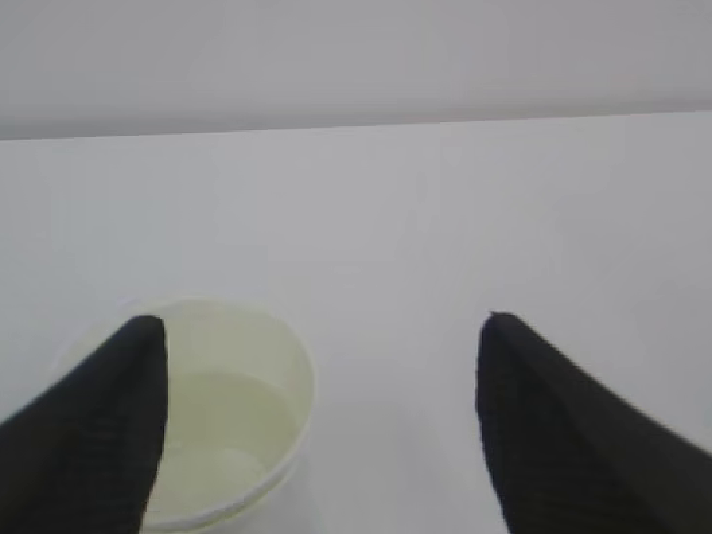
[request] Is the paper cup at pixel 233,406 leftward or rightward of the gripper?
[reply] Left
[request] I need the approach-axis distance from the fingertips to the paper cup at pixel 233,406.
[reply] 3.2 inches
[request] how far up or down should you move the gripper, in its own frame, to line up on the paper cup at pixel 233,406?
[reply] Down: 3.0 inches
